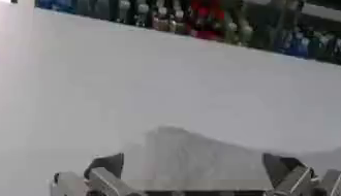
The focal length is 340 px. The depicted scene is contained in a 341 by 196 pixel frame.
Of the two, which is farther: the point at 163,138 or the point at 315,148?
the point at 315,148

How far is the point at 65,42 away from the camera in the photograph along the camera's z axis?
43.6cm

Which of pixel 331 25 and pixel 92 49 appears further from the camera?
pixel 331 25

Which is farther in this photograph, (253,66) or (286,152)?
(253,66)

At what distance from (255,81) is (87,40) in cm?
23.8

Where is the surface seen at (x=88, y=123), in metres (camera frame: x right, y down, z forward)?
(-0.075, 0.023, 0.317)

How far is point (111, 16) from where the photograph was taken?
4.268 feet

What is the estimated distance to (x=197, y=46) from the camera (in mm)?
532

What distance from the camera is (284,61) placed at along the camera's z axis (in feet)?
1.855

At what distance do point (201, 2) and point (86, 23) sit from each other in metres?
0.991

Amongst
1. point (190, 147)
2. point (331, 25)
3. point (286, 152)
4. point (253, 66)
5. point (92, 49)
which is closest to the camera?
point (190, 147)

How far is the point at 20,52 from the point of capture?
38.8 centimetres

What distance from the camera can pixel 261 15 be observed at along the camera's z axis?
1.392 meters

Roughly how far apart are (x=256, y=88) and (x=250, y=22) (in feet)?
3.488

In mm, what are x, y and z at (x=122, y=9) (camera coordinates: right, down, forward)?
(-181, -334, 1272)

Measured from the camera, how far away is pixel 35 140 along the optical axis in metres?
0.282

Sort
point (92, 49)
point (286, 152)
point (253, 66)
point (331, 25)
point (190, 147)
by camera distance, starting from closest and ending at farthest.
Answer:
point (190, 147), point (286, 152), point (92, 49), point (253, 66), point (331, 25)

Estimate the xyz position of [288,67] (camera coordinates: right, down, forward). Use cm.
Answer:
(19.0, -5.0, 54.8)

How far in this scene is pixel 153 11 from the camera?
133.2cm

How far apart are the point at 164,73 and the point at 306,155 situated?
0.621 ft

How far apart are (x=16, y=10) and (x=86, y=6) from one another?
0.792 metres

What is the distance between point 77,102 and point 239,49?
12.44 inches

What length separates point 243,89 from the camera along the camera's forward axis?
0.448 metres
